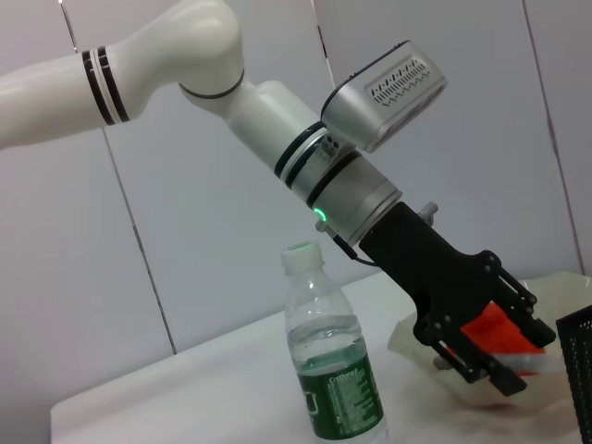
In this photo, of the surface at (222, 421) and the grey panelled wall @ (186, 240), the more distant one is the grey panelled wall @ (186, 240).
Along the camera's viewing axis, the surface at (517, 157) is 714 mm out.
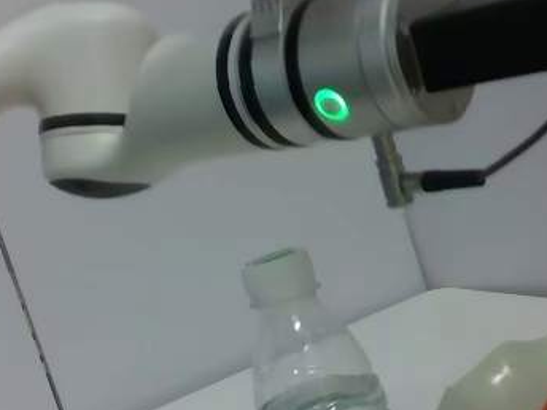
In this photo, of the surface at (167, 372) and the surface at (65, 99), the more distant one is the surface at (167, 372).
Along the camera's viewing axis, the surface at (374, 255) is 1001 mm out.
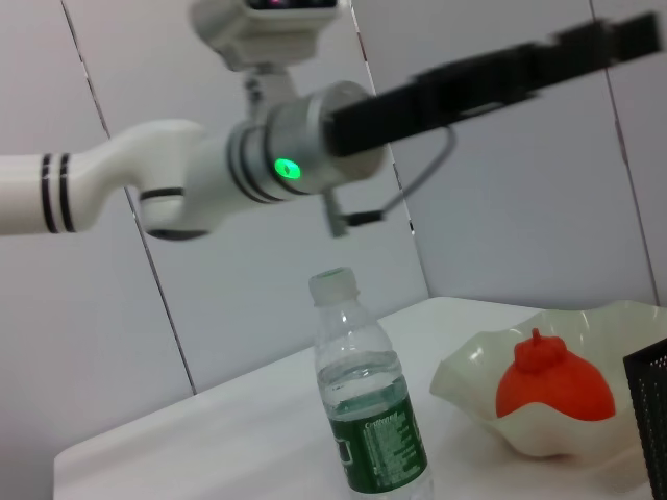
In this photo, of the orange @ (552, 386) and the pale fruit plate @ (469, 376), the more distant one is the pale fruit plate.
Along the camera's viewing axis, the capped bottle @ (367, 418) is 417 mm out.
